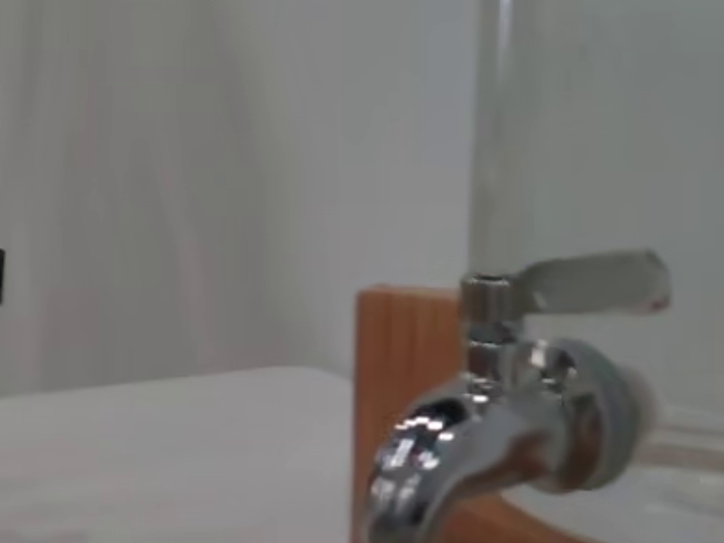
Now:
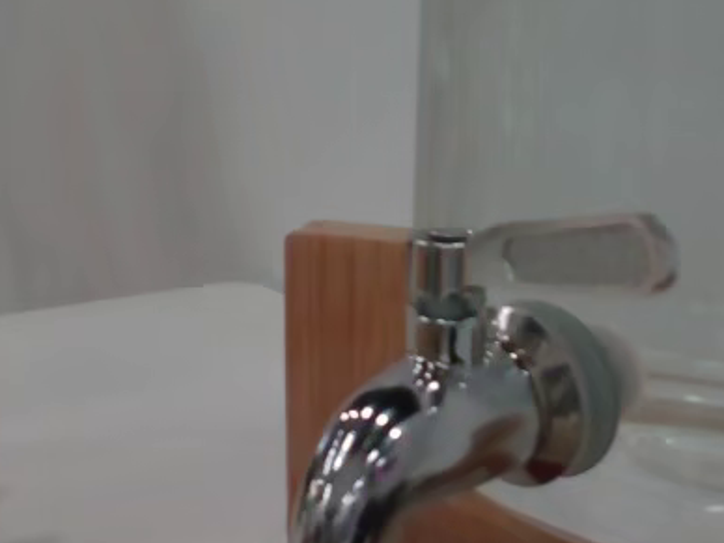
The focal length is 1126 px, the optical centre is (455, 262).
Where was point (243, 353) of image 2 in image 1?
[306, 427]
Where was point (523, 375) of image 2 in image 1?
[555, 398]
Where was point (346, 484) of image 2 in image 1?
[405, 479]
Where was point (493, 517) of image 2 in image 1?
[530, 534]
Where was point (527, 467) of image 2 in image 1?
[555, 475]
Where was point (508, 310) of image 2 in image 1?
[544, 343]
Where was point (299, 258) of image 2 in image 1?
[368, 313]
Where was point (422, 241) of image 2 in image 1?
[473, 279]
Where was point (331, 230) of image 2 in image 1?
[396, 289]
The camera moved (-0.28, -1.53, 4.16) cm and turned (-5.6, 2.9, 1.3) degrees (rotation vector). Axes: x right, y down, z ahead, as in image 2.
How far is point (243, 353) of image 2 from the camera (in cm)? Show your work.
Match in image 1: (306, 427)
Lens distortion: small
With the camera's turn undone = (306, 427) rotated by (5.6, -2.9, -1.3) degrees = (252, 321)
Disparity in y = 321 − 353 = -32 px
Pixels from centre = 321 − 262 = 59 px
Depth = (focal length × move down − pixels from centre × move ahead) / disparity = (1126 × (-1.53) − 59 × 4.16) / (-32) = (-1722.78 − 245.44) / (-32) = -1968.22 / (-32) = 61.5 cm
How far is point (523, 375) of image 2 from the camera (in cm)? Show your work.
Match in image 1: (555, 398)
Lens distortion: small
With the camera's turn undone = (555, 398) rotated by (5.6, -2.9, -1.3) degrees = (499, 285)
Disparity in y = 285 − 375 = -90 px
Pixels from centre = 285 − 262 = 23 px
Depth = (focal length × move down − pixels from centre × move ahead) / disparity = (1126 × (-1.53) − 23 × 4.16) / (-90) = (-1722.78 − 95.68) / (-90) = -1818.46 / (-90) = 20.2 cm
